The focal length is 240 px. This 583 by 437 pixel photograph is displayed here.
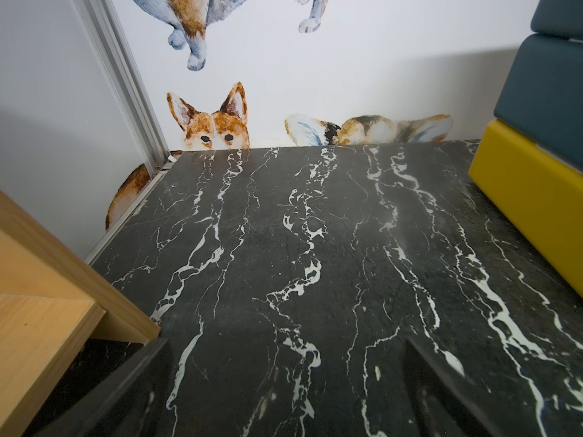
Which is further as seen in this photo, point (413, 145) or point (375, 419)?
point (413, 145)

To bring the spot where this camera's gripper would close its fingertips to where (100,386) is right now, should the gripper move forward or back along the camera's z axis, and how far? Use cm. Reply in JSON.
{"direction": "back", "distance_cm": 2.9}

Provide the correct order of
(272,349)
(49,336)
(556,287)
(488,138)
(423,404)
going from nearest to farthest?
(423,404), (49,336), (272,349), (556,287), (488,138)

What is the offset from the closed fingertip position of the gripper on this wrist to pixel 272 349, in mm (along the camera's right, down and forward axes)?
(-14, 44, 92)

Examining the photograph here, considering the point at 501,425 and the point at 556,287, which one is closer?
the point at 501,425

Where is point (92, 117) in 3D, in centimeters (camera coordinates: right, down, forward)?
(-28.7, -13.7, 34.6)

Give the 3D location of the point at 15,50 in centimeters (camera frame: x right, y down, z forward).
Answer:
(-29.1, -16.6, 24.9)

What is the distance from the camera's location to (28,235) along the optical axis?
0.109 meters

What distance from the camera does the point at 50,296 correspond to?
14.6 centimetres

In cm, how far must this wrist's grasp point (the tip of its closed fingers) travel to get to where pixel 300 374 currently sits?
9.5

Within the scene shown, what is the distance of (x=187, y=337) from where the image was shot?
7.83 inches

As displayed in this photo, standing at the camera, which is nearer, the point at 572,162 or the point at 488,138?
the point at 572,162

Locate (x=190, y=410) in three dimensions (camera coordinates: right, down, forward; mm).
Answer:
(-67, 119, 163)

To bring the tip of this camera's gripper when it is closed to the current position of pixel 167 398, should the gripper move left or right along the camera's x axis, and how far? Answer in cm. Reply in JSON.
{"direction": "left", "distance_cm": 4.1}

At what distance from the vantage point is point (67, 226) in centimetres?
31.0

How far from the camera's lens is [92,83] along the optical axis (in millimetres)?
345

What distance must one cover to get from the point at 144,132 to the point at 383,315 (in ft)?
1.559

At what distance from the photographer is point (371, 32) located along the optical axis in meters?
0.355

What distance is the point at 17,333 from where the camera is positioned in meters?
0.132

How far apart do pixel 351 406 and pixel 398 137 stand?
408 mm

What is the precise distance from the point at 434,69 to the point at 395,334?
38.1 cm

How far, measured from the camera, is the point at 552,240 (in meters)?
0.213

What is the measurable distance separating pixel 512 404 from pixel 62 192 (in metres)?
0.471

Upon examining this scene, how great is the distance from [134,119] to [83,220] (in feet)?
0.611

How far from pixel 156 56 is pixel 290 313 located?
1.412ft

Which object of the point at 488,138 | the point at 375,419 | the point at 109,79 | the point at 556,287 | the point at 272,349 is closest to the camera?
the point at 375,419

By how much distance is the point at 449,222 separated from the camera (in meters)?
0.273
